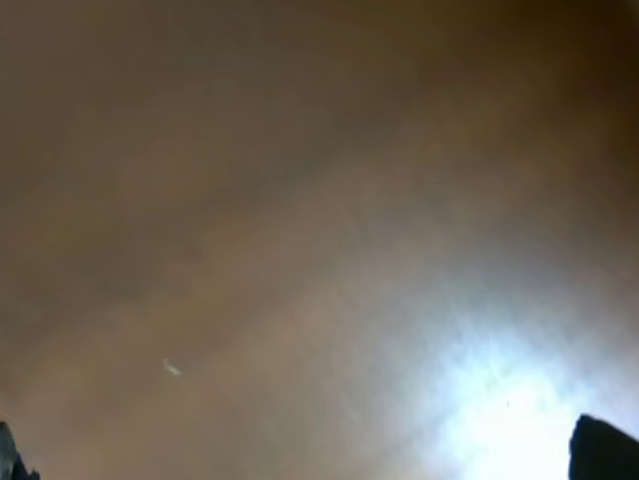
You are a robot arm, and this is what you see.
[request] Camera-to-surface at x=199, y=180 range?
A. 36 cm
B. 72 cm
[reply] A.
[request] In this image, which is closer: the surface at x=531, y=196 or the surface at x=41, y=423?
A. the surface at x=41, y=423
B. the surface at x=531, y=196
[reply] A.
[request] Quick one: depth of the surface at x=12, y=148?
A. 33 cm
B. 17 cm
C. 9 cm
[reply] A.
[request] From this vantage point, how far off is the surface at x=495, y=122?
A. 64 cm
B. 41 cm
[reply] B.
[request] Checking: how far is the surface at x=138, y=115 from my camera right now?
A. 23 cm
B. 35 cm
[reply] B.
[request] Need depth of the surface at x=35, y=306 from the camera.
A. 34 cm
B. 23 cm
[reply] A.
